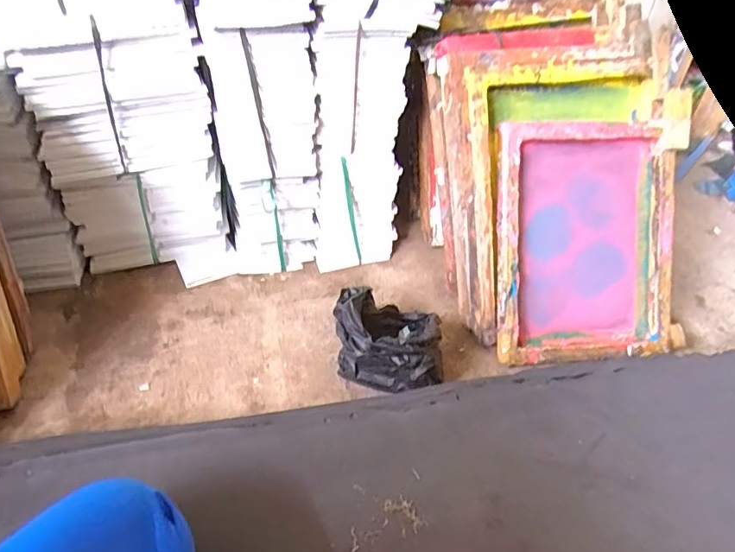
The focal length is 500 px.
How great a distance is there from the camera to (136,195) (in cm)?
90.1

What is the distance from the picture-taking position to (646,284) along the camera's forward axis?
83.7 centimetres

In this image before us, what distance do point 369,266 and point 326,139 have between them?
0.913 feet

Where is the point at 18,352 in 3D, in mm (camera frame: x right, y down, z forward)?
(-546, 119, 789)

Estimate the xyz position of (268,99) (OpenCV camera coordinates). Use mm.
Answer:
(-153, -271, 777)

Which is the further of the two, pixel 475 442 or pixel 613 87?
pixel 613 87

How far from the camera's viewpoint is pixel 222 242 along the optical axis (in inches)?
40.20

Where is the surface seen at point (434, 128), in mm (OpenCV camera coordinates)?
(117, -256, 875)

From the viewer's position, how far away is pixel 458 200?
83.6cm

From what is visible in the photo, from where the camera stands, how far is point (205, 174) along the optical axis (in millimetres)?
912

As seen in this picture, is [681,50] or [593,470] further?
[681,50]

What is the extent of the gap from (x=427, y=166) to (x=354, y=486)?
0.626 meters

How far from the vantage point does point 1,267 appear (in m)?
0.771

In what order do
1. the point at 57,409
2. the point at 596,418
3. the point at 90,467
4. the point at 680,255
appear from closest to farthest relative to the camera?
the point at 90,467 → the point at 596,418 → the point at 57,409 → the point at 680,255

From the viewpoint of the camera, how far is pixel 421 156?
1.005 meters

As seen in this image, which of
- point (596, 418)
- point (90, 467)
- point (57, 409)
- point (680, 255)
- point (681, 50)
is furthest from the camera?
point (681, 50)

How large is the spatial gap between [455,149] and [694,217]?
67.8cm

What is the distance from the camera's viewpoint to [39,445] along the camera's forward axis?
0.642 m

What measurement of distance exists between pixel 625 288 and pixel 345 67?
0.581 m

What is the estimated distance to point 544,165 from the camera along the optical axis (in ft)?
2.636

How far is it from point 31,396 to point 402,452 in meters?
0.571

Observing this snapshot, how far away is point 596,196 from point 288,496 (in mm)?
668

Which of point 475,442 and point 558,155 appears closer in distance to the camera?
point 475,442
